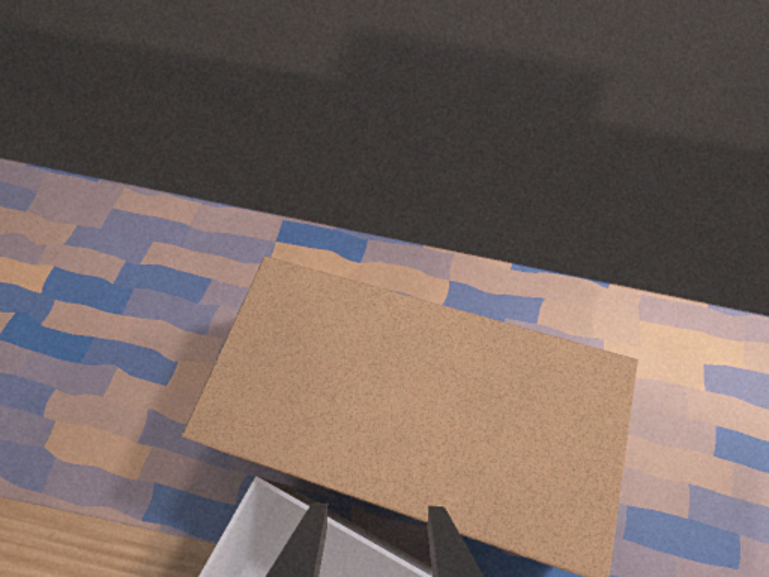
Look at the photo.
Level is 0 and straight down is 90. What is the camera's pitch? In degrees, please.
around 66 degrees
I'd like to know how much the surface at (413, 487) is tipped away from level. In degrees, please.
around 0 degrees
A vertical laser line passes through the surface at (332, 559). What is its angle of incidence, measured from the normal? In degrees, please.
around 0 degrees
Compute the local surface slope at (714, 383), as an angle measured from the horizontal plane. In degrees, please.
around 0 degrees
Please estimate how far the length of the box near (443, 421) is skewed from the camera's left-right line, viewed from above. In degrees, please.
around 18 degrees
